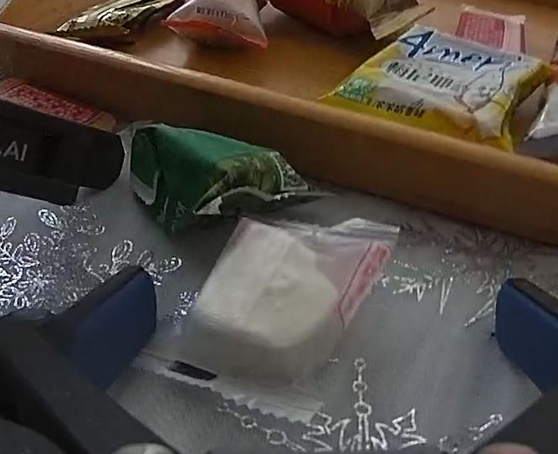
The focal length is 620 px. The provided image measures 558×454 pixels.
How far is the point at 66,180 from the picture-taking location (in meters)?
0.158

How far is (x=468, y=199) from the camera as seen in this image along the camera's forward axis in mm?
190

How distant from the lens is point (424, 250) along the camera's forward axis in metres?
0.185

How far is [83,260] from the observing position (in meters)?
0.172

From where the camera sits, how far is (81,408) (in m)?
0.070

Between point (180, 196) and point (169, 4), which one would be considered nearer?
point (180, 196)

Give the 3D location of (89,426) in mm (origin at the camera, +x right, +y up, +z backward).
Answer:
(-22, -23, -67)

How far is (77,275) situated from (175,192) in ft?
0.120

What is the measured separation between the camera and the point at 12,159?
15.0cm

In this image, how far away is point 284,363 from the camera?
138 mm

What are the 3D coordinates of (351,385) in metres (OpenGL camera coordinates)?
(0.017, -0.038, -0.144)

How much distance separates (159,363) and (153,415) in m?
0.015

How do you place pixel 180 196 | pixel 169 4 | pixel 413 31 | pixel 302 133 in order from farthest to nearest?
1. pixel 169 4
2. pixel 413 31
3. pixel 302 133
4. pixel 180 196

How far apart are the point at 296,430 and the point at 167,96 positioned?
133 millimetres

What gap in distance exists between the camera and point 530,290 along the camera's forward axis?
0.398 feet

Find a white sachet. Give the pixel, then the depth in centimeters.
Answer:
(278, 310), 14.3 centimeters

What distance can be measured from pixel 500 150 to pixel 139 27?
184 mm

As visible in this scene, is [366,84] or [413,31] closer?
[366,84]
